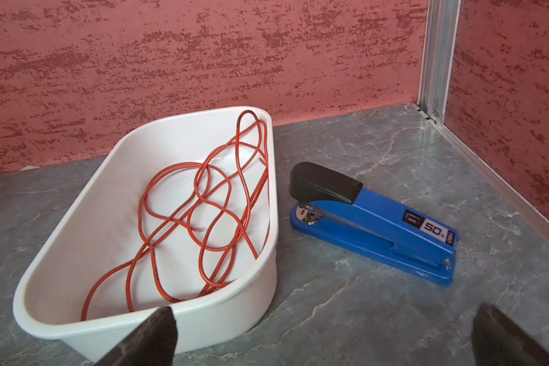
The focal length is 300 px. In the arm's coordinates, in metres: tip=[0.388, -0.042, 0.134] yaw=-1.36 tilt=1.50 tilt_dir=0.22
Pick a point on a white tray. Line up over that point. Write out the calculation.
White tray: at (220, 317)
Going straight down, the gripper lands: below the image
Error right in the image ~ -0.066 m
Error up in the image ~ 0.054 m
Image right, in the arm's axes = (cos(yaw), sin(yaw)) = (cos(-1.36), sin(-1.36)) = (0.209, -0.978)
Image up, in the arm's axes = (-sin(yaw), cos(yaw)) = (0.978, 0.209)
Move = error right * image right + error up * image up = -0.066 * (0.209, -0.978) + 0.054 * (0.978, 0.209) = (0.039, 0.076) m
New position = tip + move = (0.388, -0.042) + (0.039, 0.076) = (0.427, 0.034) m
Length of the move = sqrt(0.039**2 + 0.076**2) = 0.085 m
Lined up already (within 0.02 m)? 0.085 >= 0.02, so no
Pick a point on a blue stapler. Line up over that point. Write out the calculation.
Blue stapler: at (378, 223)
Going straight down, the gripper lands: below the image
Error right in the image ~ 0.040 m
Error up in the image ~ 0.122 m
Image right, in the arm's axes = (cos(yaw), sin(yaw)) = (cos(-1.36), sin(-1.36)) = (0.209, -0.978)
Image up, in the arm's axes = (-sin(yaw), cos(yaw)) = (0.978, 0.209)
Move = error right * image right + error up * image up = 0.040 * (0.209, -0.978) + 0.122 * (0.978, 0.209) = (0.128, -0.014) m
New position = tip + move = (0.388, -0.042) + (0.128, -0.014) = (0.516, -0.056) m
Length of the move = sqrt(0.128**2 + (-0.014)**2) = 0.129 m
Lined up already (within 0.02 m)? 0.129 >= 0.02, so no
